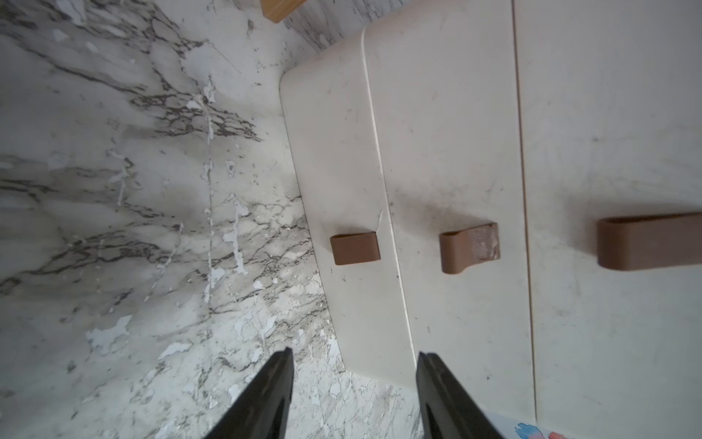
Which is closer to where the photo was taken from, pixel (x=455, y=416) or pixel (x=324, y=423)?
Pixel (x=455, y=416)
Distance from camera: which is greater, pixel (x=403, y=425) or pixel (x=234, y=183)?
Pixel (x=403, y=425)
In this picture, how far from the camera is pixel (x=459, y=374) (cm)?
17.3 centimeters
Estimate how far from the lens pixel (x=164, y=315) is. Give it in cm.
12.2 centimeters
distance from camera to pixel (x=593, y=96) (cm)?
10.1 centimeters
From pixel (x=459, y=374), how far is pixel (x=403, y=425) (cm)?
23.9 centimeters
